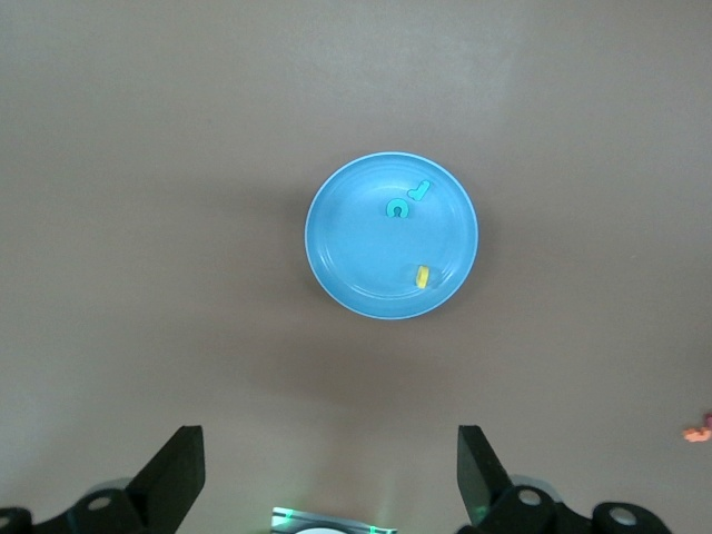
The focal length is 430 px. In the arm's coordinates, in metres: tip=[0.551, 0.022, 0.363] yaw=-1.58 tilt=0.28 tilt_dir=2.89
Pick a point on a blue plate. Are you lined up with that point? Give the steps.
Blue plate: pixel (393, 235)
Where the gripper would land: (370, 215)
Error right in the picture: about 0.026 m
Error up in the picture: about -0.025 m
Picture right, in the arm's axes = (cos(yaw), sin(yaw)) = (cos(-1.58), sin(-1.58)) = (-0.009, -1.000)
Picture up, in the arm's axes = (-sin(yaw), cos(yaw)) = (1.000, -0.009)
Move = error right * picture right + error up * picture up = 0.026 * (-0.009, -1.000) + (-0.025) * (1.000, -0.009) = (-0.025, -0.026) m
Target = tip + move = (0.551, 0.022) + (-0.025, -0.026) = (0.526, -0.004) m
Distance to move = sqrt((-0.025)^2 + (-0.026)^2) = 0.036 m
Lined up (within 0.02 m)? 0.036 >= 0.02, so no
